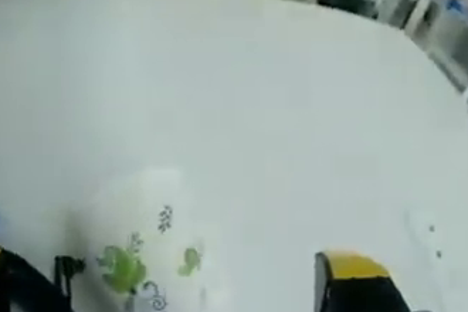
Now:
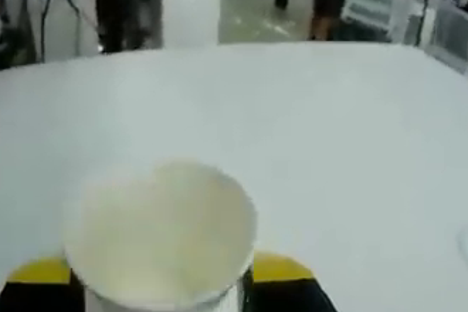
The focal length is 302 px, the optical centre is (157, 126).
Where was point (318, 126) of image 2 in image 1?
[299, 83]
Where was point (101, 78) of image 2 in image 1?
[100, 9]
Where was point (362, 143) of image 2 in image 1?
[336, 107]
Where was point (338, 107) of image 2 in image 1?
[319, 69]
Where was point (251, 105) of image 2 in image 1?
[242, 52]
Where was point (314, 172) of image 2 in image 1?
[291, 122]
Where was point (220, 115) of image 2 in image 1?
[214, 57]
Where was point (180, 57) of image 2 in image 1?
out of view
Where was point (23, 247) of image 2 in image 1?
[36, 163]
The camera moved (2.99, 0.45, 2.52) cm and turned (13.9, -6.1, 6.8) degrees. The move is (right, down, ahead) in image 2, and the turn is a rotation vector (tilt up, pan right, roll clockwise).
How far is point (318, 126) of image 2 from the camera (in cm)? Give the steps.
Match in image 1: (299, 83)
Lens distortion: too large to triangulate
Estimated depth ≈ 28.8 cm
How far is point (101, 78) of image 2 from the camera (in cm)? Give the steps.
Match in image 1: (100, 9)
Lens distortion: too large to triangulate
Estimated depth ≈ 38.4 cm
